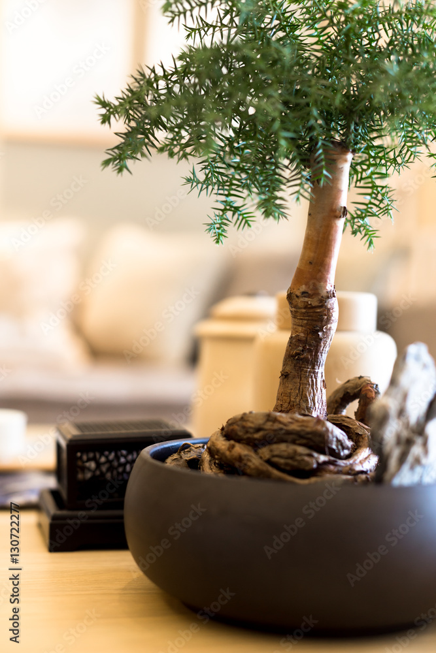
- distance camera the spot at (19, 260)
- The camera is 2.703 m from the spot at (19, 260).
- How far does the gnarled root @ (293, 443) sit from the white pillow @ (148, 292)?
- Straight line: 1.962 m.
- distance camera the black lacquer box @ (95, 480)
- Depth: 0.957 m.
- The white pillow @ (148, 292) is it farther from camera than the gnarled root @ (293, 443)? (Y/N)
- Y
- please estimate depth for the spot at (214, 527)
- That's 0.696 m.
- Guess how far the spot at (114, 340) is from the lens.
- 2.705 m.
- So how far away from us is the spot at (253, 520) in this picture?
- It's about 0.687 m away.
